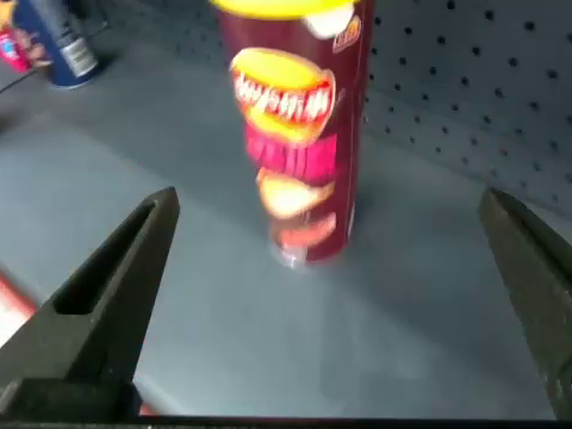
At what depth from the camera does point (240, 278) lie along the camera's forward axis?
0.987 feet

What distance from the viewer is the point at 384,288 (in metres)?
0.289

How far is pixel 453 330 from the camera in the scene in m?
0.268

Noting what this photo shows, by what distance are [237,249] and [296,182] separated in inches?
4.66

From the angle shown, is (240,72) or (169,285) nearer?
(240,72)

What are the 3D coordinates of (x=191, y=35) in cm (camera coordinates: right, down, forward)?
(-11.0, -20.9, 45.9)

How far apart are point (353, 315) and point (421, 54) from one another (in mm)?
208

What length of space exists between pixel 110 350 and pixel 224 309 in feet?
0.692

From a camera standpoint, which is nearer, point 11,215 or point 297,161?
point 297,161

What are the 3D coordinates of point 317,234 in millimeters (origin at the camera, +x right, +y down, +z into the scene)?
(22, 14, 263)

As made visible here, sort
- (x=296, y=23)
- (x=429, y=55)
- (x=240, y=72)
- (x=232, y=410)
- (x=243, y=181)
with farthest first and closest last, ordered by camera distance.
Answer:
(x=243, y=181), (x=429, y=55), (x=232, y=410), (x=240, y=72), (x=296, y=23)

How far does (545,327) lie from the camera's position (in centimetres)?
8.7

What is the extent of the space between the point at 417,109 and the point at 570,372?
0.954 feet

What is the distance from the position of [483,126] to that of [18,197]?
412mm

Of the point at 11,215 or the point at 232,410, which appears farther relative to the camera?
the point at 11,215

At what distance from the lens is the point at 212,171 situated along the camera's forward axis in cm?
37.1

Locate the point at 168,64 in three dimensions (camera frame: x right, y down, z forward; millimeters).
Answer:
(-142, -182, 480)

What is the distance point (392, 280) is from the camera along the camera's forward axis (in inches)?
11.51

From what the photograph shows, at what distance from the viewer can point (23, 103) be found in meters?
0.444

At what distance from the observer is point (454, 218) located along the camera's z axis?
0.322 m

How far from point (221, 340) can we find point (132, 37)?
428mm

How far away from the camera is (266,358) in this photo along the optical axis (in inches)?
10.38

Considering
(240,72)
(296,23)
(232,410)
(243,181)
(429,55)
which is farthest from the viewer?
(243,181)
